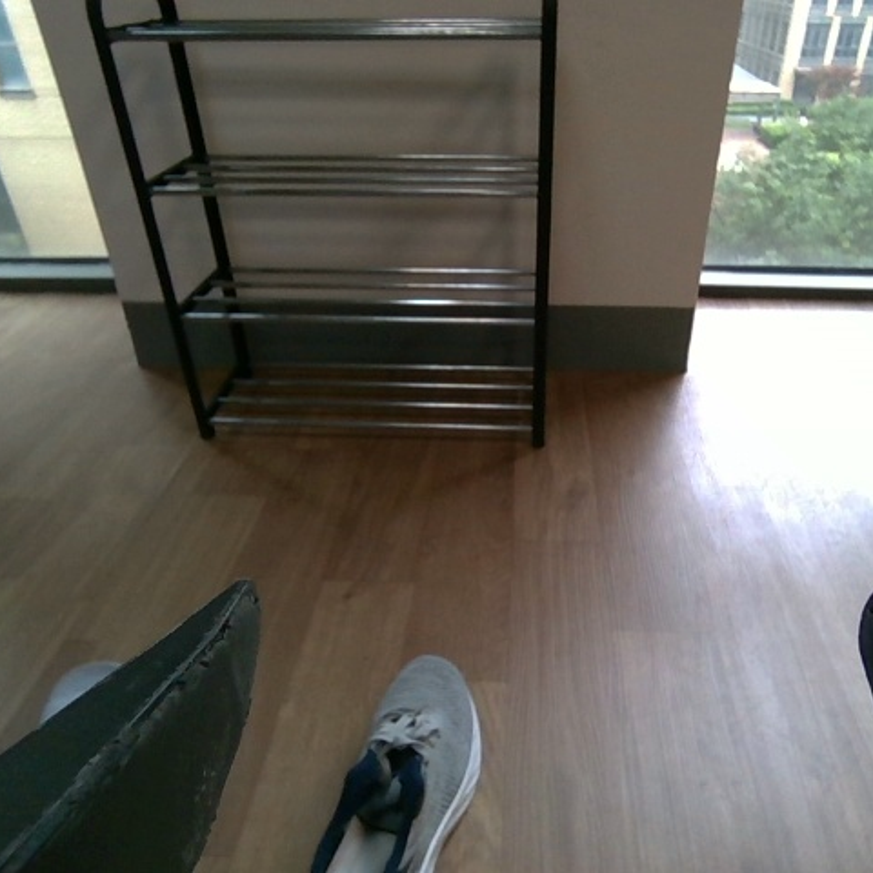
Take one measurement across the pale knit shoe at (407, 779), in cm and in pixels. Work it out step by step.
True size ≈ 9.0 cm
Edge pixels: (361, 758), (467, 806)
Size in the image = √((467 - 361)² + (806 - 758)²) = 116 px
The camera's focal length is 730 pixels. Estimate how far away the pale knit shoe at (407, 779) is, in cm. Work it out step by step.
Depth = focal length · true size / size in the image = 730 · 9.0 / 116 = 56.6 cm
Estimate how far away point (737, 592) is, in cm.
79.2
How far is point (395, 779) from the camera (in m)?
0.557
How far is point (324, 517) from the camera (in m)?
0.900
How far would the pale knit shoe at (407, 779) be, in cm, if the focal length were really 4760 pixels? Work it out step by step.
Depth = focal length · true size / size in the image = 4760 · 9.0 / 116 = 369.3 cm
